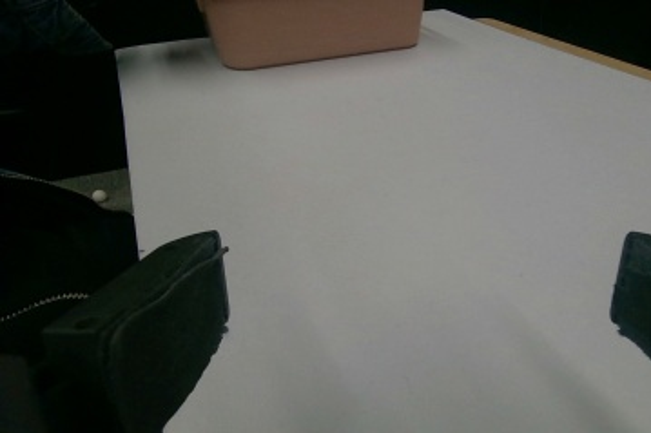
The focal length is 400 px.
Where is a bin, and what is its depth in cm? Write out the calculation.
Location: (310, 29)
Endpoints: (211, 35), (417, 35)
Apparent span = 417 − 211 = 206 px
Real span ≈ 24.4 cm
Depth = focal length × real span / apparent span = 400 × 24.4 / 206 = 47.4 cm
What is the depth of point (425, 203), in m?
0.257
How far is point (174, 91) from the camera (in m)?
0.385
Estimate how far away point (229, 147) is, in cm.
30.7
